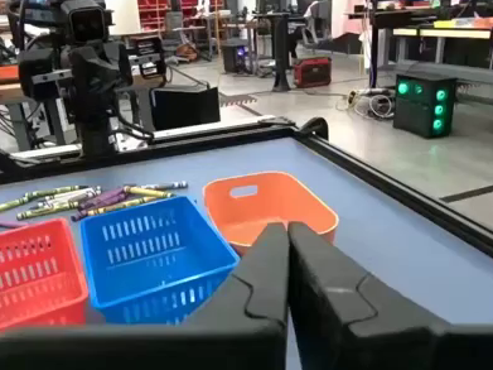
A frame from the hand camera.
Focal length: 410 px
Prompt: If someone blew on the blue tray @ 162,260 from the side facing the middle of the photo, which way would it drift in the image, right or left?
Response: left

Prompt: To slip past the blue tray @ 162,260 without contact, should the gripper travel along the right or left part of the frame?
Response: right

